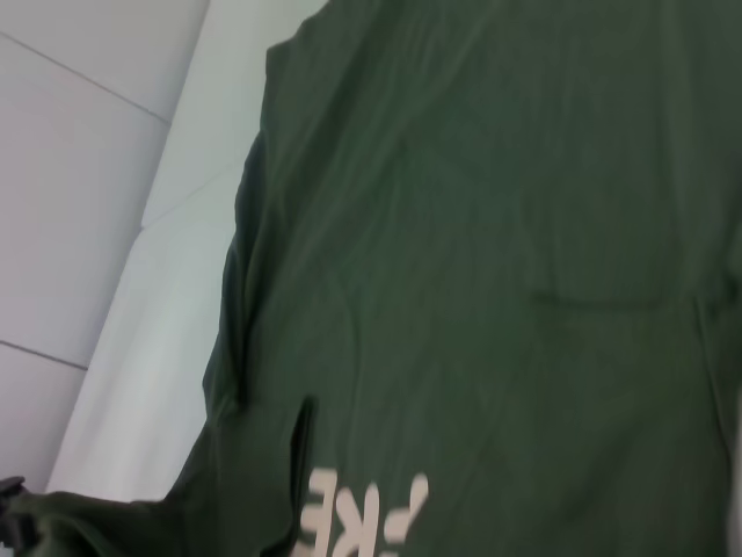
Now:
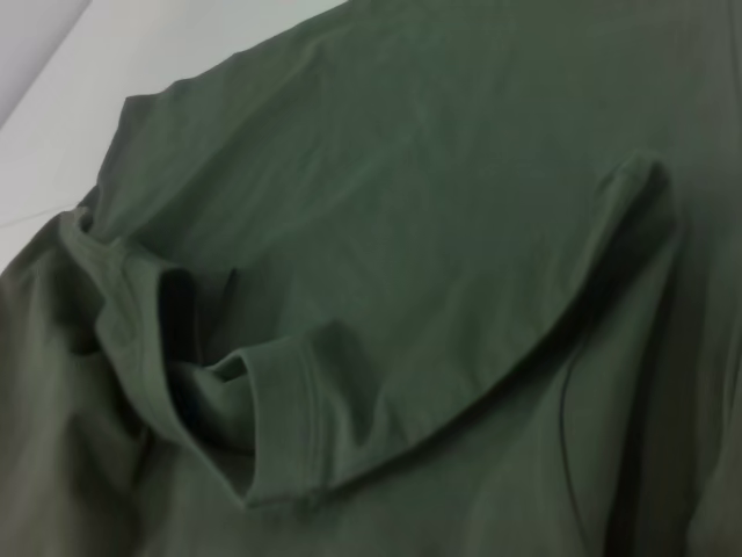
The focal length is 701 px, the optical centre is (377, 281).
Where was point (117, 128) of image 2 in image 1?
[265, 80]
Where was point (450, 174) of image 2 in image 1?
[542, 20]
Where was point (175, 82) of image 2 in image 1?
[303, 22]
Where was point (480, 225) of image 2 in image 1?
[572, 55]
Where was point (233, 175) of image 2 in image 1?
[365, 86]
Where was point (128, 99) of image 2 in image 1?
[269, 49]
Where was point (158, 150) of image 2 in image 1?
[301, 86]
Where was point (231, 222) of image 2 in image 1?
[371, 124]
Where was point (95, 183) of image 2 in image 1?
[259, 129]
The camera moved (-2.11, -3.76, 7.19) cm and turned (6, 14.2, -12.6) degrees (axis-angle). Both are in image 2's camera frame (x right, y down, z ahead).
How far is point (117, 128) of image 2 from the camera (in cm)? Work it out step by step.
Same point in image 1: (265, 80)
Lens distortion: small
With the camera's turn undone = (265, 80) rotated by (-6, -14.2, 12.6) degrees = (125, 107)
Shift in y = 107 - 128 = -21 px
Pixels from centre = 107 - 281 = -174 px
Depth = (focal length * move down - pixels from centre * move ahead) / shift = (701 * (-3.76) - (-174) * 7.19) / (-21) = (-2635.76 - (-1251.06)) / (-21) = -1384.7 / (-21) = 65.9 cm
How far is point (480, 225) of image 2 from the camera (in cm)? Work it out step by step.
Same point in image 1: (572, 55)
Lens distortion: small
With the camera's turn undone = (572, 55) rotated by (-6, -14.2, 12.6) degrees = (426, 167)
Shift in y = 167 - 225 = -58 px
Pixels from centre = 167 - 281 = -114 px
Depth = (focal length * move down - pixels from centre * move ahead) / shift = (701 * (-3.76) - (-114) * 7.19) / (-58) = (-2635.76 - (-819.66)) / (-58) = -1816.1 / (-58) = 31.3 cm
